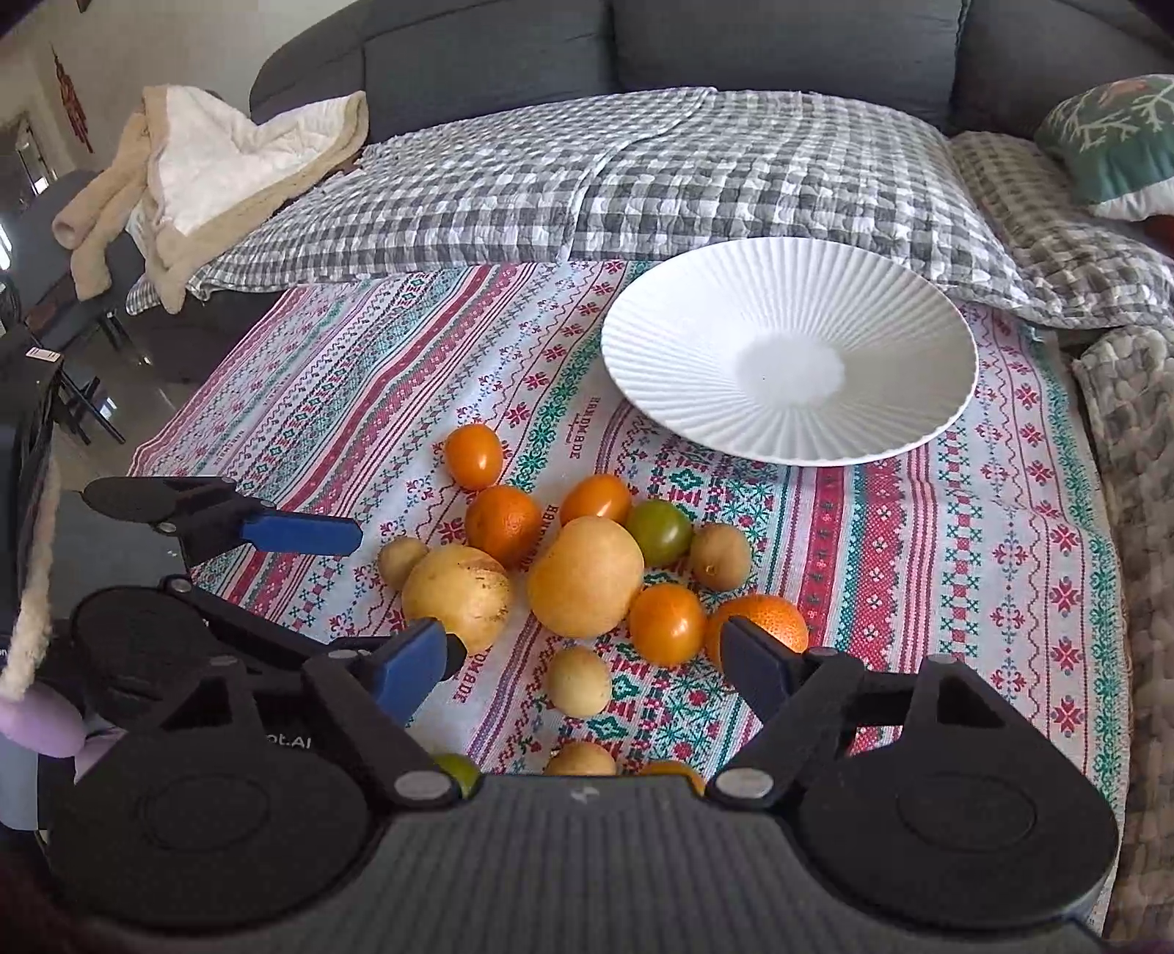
If the arm must grab whichever item is horizontally nearer the left edge of the image, which does it take, the orange-yellow fruit at <666, 617> or the pale yellow fruit at <458, 584>?
A. the pale yellow fruit
B. the orange-yellow fruit
-> A. the pale yellow fruit
After a 90-degree counterclockwise rotation of the image, is the pale yellow fruit at <458, 584> positioned below or above the orange-yellow fruit at <666, 617>?
A. above
B. below
-> B. below
